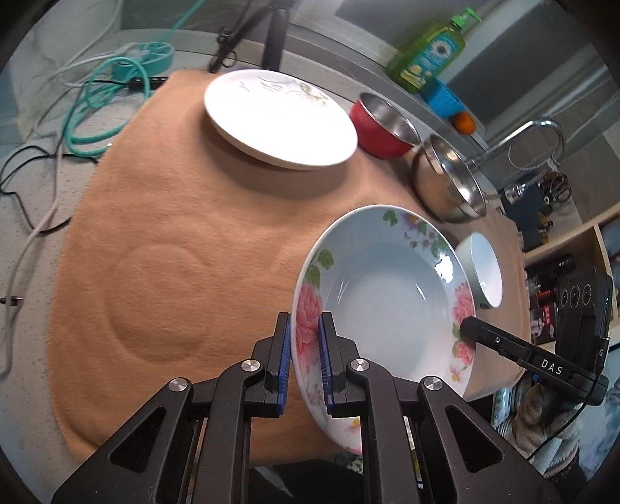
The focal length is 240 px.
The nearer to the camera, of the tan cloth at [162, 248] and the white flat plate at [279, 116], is the tan cloth.
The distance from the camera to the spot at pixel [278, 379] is 7.4 cm.
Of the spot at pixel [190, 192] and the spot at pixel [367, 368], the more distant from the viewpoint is the spot at pixel [190, 192].
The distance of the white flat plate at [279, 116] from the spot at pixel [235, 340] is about 25.0 cm.
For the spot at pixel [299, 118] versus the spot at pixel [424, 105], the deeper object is the spot at pixel [424, 105].
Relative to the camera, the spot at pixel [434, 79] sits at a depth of 39.1 cm.
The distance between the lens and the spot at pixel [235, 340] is 15.8 cm.
